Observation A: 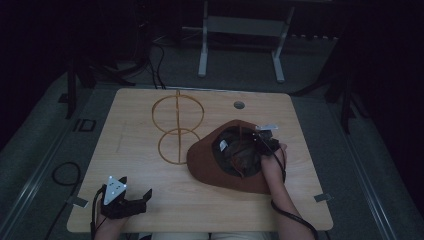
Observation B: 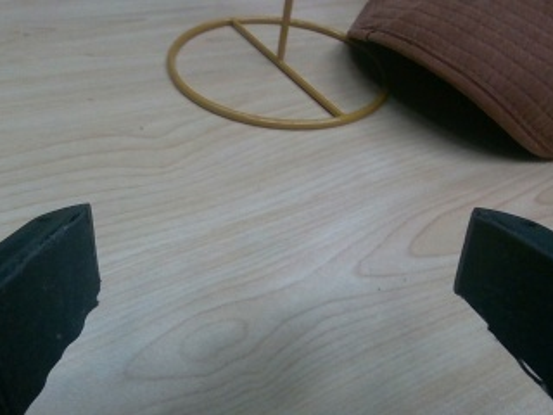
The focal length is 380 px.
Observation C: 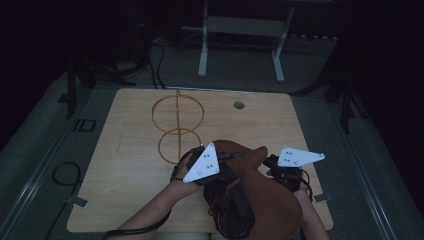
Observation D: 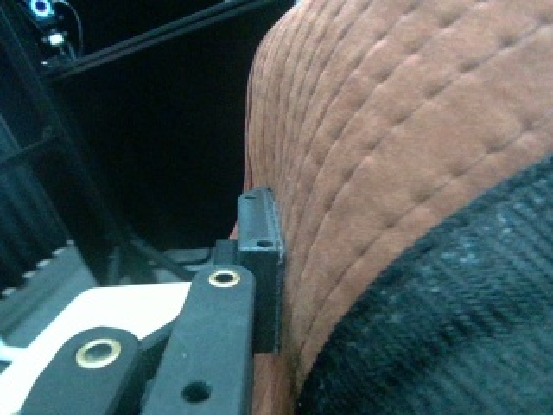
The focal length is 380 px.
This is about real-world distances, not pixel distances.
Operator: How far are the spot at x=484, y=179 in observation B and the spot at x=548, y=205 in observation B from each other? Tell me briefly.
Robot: Around 3.2 cm, point to point.
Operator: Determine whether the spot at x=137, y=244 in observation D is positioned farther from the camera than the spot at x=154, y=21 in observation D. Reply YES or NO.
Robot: YES
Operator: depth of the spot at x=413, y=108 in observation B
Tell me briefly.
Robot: The depth is 25.7 cm.
